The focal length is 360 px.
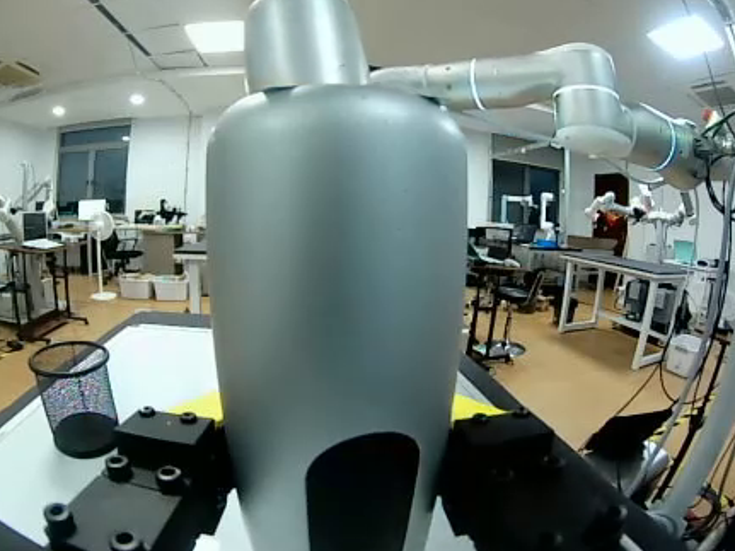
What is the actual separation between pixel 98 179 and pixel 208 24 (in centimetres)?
390.4

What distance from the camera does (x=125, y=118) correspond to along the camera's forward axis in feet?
14.621

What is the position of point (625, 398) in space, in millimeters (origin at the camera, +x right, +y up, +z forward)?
(1651, -795, 1770)

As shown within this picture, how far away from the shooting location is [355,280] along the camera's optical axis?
0.063m

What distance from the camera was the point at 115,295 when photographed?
3295 mm

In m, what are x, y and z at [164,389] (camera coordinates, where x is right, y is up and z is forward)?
(-0.260, -0.153, 0.400)

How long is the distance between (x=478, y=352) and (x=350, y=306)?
2.669 meters

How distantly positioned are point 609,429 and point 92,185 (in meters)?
6.676

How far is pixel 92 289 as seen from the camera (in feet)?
11.538

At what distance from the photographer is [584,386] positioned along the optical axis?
6.581 ft

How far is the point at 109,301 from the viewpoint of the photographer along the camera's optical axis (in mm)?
3128

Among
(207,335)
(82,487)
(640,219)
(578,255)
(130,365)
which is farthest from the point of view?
(578,255)

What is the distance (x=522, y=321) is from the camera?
3485 mm

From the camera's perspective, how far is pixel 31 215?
176.0cm

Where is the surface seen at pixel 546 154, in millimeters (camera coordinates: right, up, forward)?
(2947, 1916, 5123)

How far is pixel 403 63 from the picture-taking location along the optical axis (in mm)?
3367

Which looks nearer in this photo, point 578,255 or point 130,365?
point 130,365

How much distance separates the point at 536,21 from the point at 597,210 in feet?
5.974

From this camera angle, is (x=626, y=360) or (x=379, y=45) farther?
(x=379, y=45)

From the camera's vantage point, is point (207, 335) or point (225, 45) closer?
point (207, 335)

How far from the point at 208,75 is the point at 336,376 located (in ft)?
14.015

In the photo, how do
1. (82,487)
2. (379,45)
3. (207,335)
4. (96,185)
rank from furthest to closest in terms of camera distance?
1. (96,185)
2. (379,45)
3. (207,335)
4. (82,487)

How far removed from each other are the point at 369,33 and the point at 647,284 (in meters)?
3.635
